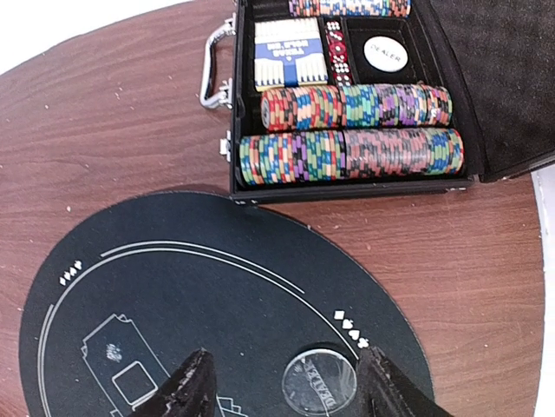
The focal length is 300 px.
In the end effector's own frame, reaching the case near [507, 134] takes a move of 18.5 centimetres right, 6.7 centimetres up and 13.4 centimetres forward.
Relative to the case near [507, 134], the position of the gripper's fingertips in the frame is lower.
